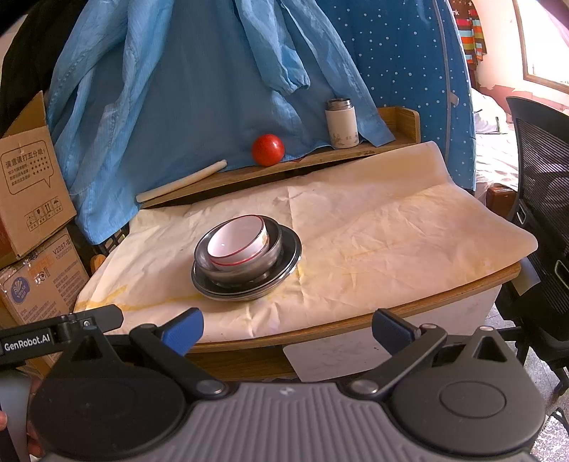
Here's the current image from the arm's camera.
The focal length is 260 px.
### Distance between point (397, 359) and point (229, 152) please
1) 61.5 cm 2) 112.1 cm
1) 61.5 cm

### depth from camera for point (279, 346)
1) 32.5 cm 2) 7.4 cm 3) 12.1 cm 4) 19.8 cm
1) 32.5 cm

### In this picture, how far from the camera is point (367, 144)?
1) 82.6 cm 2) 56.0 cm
2) 56.0 cm

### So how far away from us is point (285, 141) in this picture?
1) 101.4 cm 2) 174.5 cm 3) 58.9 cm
3) 58.9 cm

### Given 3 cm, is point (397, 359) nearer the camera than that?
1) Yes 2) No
2) No

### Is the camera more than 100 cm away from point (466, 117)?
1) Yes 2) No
2) No

